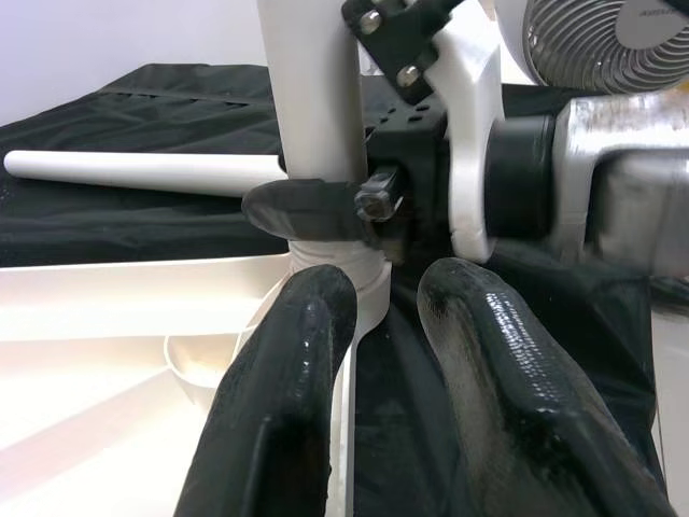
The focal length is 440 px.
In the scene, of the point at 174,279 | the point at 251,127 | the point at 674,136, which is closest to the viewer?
the point at 674,136

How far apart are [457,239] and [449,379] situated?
85 mm

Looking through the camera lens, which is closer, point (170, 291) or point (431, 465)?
point (431, 465)

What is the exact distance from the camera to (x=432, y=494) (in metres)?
0.170

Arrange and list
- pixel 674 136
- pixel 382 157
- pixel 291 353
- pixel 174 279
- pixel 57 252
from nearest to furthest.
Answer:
1. pixel 291 353
2. pixel 674 136
3. pixel 382 157
4. pixel 174 279
5. pixel 57 252

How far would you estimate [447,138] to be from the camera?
16.0cm

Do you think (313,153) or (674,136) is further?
(313,153)

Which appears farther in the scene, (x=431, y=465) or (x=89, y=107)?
(x=89, y=107)

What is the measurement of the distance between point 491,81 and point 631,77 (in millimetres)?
375

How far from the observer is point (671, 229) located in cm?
12.8

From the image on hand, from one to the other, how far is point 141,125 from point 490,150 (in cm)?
46.3

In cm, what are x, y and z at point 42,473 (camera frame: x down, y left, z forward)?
(9.2, 13.2, 18.5)

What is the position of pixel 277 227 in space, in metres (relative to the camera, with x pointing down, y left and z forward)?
(-0.014, 0.033, 0.202)

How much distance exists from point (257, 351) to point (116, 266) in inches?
8.68

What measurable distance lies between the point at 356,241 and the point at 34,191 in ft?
1.151

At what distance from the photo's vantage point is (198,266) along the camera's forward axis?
9.60 inches

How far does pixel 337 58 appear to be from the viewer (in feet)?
0.528

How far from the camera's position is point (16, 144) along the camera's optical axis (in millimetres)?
477

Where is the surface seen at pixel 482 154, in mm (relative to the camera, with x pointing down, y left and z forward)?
(-35, -46, 148)

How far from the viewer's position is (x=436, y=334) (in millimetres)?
92

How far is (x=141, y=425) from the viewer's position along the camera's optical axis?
195 mm

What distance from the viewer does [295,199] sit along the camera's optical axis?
0.187 meters

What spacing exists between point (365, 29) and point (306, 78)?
0.114ft
